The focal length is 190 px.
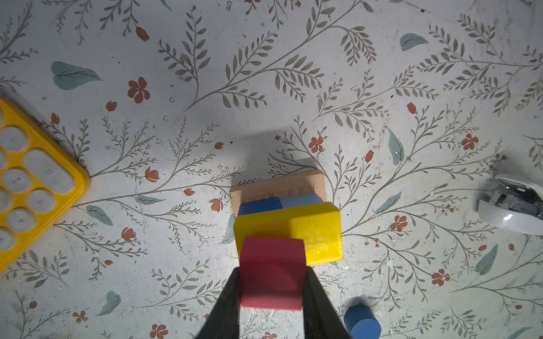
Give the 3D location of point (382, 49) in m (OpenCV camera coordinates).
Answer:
(0.087, -0.089, 0.151)

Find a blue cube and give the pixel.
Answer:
[258, 206]

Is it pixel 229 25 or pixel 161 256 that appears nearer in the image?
pixel 229 25

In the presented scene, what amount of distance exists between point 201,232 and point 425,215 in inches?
8.10

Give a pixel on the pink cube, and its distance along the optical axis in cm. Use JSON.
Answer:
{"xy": [272, 270], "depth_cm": 8.7}

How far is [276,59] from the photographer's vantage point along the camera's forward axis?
0.146 m

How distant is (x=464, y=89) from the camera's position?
6.33 inches

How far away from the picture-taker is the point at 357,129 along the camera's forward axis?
6.30 inches

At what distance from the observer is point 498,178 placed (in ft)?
0.565

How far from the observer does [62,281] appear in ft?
0.537

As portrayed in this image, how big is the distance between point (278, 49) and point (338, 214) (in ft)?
0.395

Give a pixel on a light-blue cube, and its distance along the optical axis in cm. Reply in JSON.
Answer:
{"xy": [300, 199], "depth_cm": 13.9}

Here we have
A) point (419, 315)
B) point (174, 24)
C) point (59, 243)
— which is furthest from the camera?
point (419, 315)

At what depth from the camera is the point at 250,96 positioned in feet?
0.491

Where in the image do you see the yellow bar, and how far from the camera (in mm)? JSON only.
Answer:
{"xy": [317, 232], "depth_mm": 106}

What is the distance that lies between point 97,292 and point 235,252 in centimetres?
12.6

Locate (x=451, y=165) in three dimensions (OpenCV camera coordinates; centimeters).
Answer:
(16.2, -0.4, 17.2)

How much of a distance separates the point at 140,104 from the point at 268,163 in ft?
0.350

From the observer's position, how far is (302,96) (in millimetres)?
152

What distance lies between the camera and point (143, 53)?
0.139m

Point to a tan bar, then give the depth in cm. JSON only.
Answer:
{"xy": [276, 187], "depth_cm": 14.9}

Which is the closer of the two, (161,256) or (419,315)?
(161,256)
